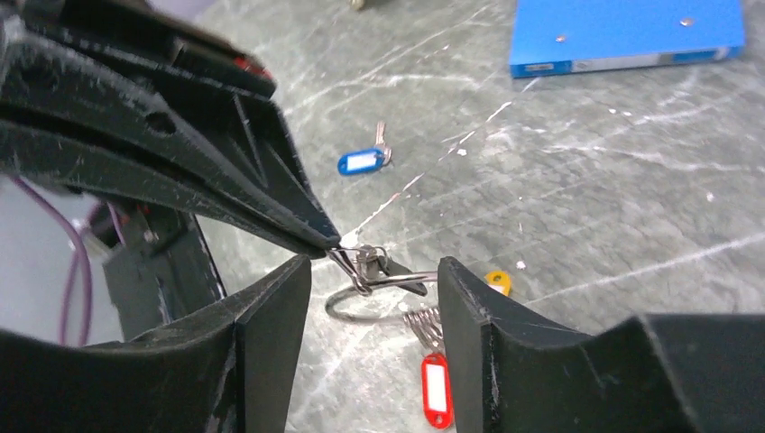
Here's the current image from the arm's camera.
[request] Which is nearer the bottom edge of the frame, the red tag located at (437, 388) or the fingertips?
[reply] the red tag located at (437, 388)
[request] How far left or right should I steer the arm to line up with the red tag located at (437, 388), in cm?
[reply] 3.9 cm to the right
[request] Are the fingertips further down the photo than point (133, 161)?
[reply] yes
